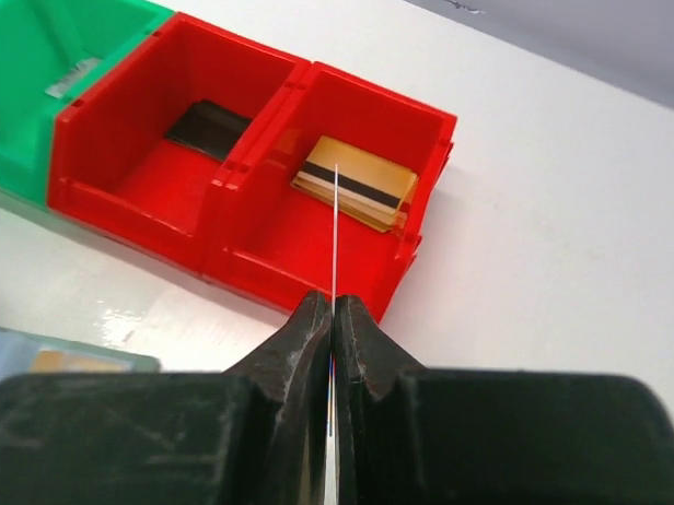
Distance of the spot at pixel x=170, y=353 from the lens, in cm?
28.1 cm
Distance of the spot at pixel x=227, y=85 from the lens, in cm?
36.8 cm
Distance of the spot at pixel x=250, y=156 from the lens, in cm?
27.1 cm
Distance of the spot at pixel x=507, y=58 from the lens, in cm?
50.1 cm
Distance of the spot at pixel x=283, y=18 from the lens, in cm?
48.2 cm
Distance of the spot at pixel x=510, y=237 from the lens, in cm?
36.7 cm
